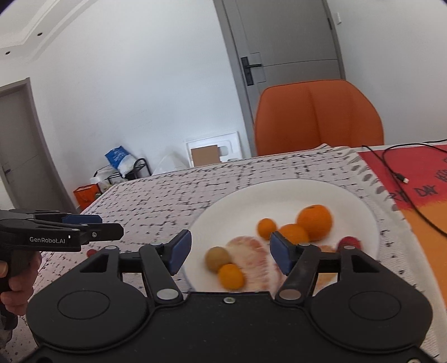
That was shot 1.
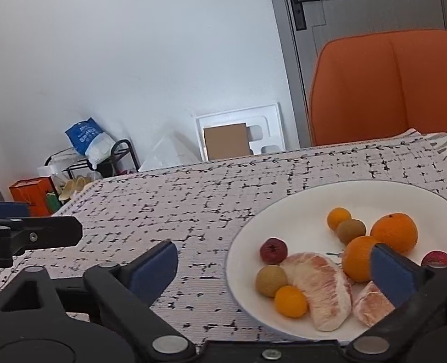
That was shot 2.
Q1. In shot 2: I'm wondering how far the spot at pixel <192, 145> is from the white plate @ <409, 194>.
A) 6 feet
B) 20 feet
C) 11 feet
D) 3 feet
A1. A

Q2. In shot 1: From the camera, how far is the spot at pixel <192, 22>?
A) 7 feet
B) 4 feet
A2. B

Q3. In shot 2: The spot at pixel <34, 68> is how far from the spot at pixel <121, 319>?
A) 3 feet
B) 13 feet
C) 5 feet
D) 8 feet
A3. D

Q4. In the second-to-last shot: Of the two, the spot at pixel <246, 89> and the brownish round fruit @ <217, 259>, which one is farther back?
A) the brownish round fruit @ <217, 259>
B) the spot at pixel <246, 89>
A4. B

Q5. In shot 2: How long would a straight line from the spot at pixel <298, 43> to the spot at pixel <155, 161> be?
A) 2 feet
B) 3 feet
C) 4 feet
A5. B

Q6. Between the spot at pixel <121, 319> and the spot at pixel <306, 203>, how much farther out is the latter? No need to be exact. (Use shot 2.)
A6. 1 foot

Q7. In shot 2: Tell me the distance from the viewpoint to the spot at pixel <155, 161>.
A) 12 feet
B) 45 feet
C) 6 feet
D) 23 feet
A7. C

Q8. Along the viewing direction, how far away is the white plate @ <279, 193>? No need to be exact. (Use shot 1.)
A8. 1 foot

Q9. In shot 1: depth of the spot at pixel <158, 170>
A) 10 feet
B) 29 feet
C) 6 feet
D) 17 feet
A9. C

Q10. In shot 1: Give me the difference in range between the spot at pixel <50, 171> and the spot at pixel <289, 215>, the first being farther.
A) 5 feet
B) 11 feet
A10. A

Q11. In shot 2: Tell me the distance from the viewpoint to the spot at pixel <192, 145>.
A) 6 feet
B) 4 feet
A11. A

